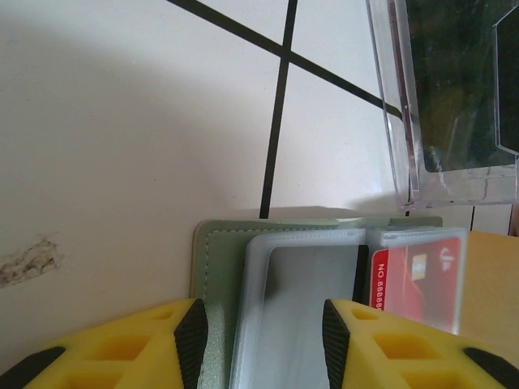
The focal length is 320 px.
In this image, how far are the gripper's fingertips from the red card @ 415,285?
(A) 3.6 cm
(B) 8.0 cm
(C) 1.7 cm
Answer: (B)
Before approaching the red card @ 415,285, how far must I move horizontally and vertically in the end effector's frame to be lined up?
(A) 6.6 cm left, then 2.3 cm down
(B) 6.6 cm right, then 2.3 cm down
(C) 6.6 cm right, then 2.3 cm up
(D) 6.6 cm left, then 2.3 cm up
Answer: (B)
